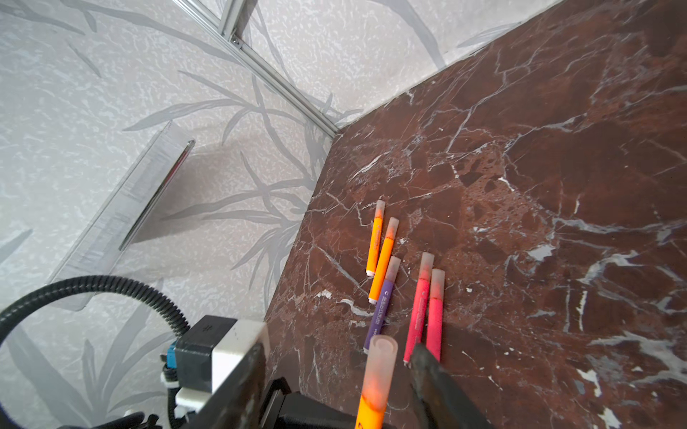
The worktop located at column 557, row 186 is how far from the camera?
Roughly 0.26 m
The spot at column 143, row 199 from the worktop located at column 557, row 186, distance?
Roughly 0.63 m
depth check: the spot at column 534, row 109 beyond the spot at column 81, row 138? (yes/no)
No
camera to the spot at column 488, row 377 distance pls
Roughly 0.23 m
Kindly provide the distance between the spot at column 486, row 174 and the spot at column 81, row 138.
Roughly 0.74 m
